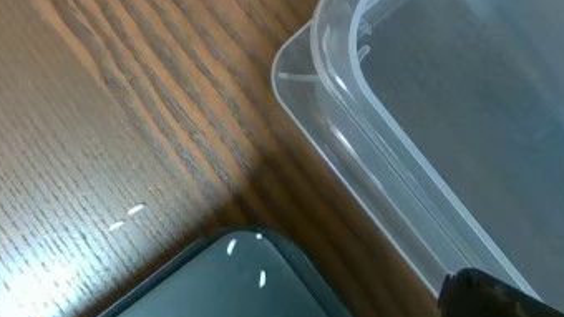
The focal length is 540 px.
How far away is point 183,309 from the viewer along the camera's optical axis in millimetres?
219

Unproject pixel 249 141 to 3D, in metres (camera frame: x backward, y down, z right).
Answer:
(-0.222, -0.007, -0.014)

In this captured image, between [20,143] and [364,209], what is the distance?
5.68 inches

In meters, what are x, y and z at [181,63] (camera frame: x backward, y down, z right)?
(-0.218, -0.039, -0.042)

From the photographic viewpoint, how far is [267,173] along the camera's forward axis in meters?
0.223

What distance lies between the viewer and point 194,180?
221mm

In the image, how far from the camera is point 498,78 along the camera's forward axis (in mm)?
229

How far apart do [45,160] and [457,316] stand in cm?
17.6

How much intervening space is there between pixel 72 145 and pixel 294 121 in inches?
3.65

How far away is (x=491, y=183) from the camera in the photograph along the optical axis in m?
0.230

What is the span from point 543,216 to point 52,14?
0.215 meters

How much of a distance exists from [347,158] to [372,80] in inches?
1.30

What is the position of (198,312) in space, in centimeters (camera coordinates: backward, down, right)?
(-22.0, 6.2, -3.4)

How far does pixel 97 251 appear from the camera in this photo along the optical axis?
0.715 feet

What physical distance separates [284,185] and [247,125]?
0.093 ft

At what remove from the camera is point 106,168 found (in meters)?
0.217

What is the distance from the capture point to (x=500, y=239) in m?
0.232

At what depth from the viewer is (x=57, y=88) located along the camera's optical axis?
0.701ft
